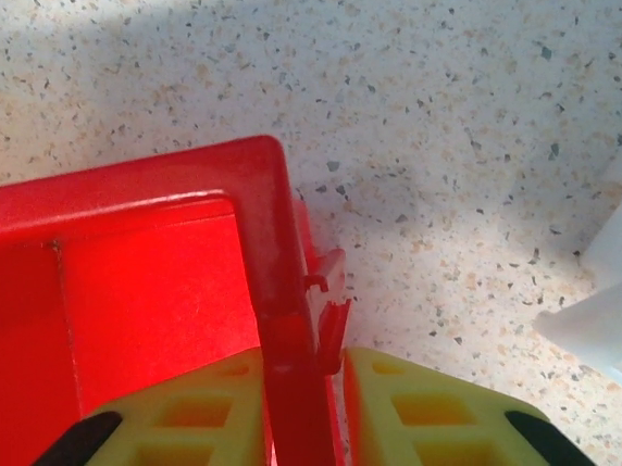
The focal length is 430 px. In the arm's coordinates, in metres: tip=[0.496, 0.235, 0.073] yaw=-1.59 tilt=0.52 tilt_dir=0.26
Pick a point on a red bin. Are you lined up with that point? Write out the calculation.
Red bin: pixel (269, 227)
Going straight down, the gripper lands at: (309, 367)
Error right in the picture ≈ -0.003 m
Error up in the picture ≈ 0.031 m
Picture right, in the arm's axes = (cos(yaw), sin(yaw)) = (cos(-1.59), sin(-1.59)) = (-0.019, -1.000)
Picture up, in the arm's axes = (-sin(yaw), cos(yaw)) = (1.000, -0.019)
Move = error right × picture right + error up × picture up = -0.003 × (-0.019, -1.000) + 0.031 × (1.000, -0.019) = (0.031, 0.002) m
New position = tip + move = (0.496, 0.235) + (0.031, 0.002) = (0.527, 0.237) m
Length of the move = √(0.031² + 0.002²) = 0.031 m
Lined up (within 0.02 m)? 0.031 ≥ 0.02, so no
